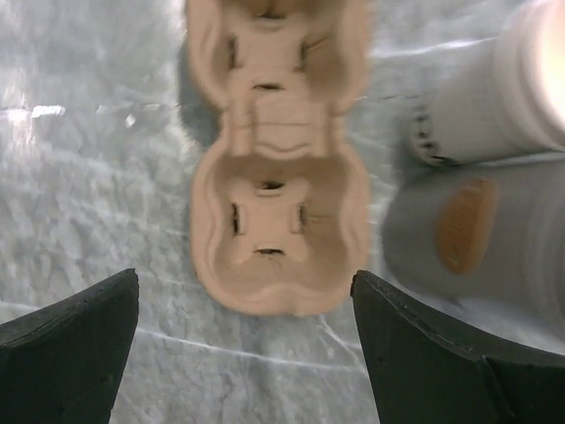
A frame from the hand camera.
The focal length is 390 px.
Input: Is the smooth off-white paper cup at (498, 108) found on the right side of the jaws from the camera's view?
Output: yes
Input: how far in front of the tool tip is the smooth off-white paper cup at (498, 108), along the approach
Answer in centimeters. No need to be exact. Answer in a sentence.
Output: Looking down the gripper's axis, the fingertips are behind the smooth off-white paper cup at (498, 108) by 11 centimeters.
